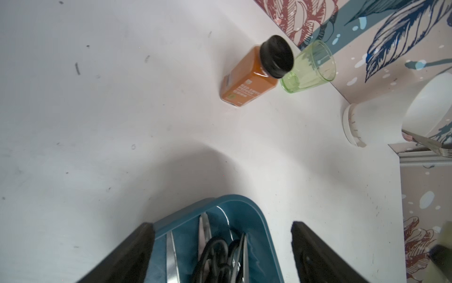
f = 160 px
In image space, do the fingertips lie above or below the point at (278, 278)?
above

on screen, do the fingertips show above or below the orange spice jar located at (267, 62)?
below

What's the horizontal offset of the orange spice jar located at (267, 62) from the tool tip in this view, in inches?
right: 1.9

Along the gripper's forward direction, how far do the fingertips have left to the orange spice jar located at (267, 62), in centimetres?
13.2

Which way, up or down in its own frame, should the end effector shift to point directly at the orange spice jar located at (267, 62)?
up

